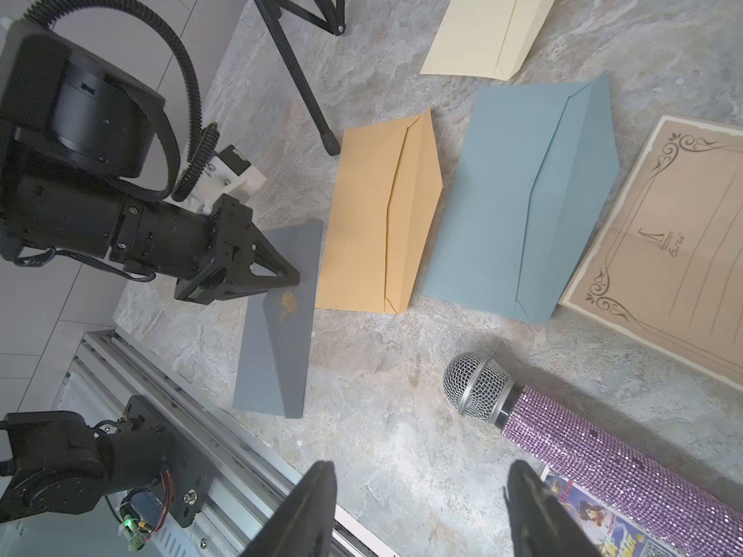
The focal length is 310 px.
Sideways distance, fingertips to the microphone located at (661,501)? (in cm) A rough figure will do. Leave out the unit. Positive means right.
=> 15
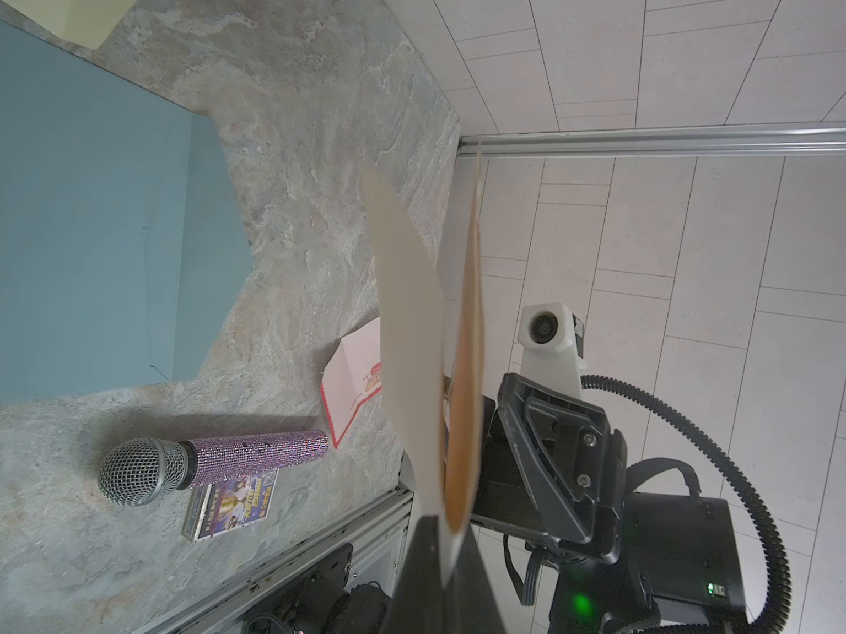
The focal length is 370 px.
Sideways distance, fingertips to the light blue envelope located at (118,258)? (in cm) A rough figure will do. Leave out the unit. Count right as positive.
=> -25
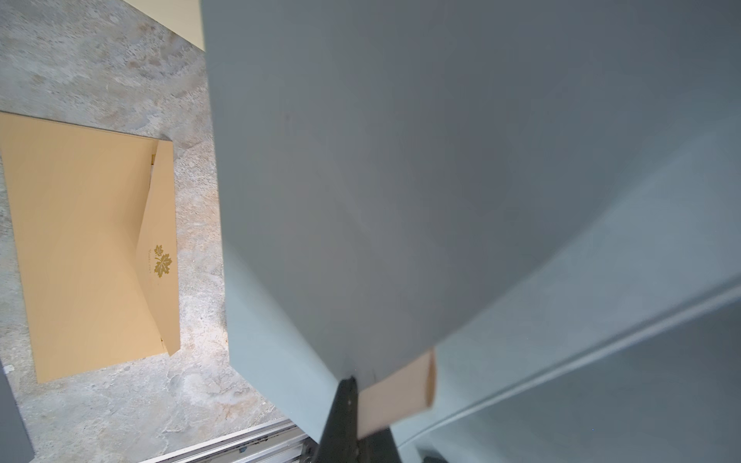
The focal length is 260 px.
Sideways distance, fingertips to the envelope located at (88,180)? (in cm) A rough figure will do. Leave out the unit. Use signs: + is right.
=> -24
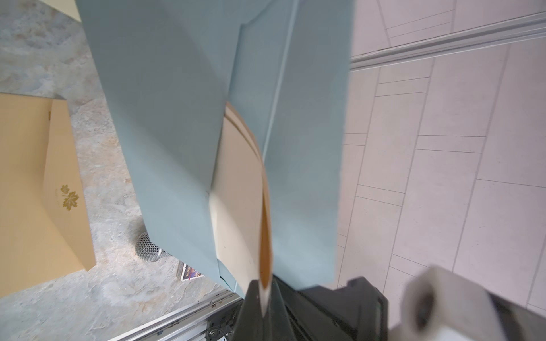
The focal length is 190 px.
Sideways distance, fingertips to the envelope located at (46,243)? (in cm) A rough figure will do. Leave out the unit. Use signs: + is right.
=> -28
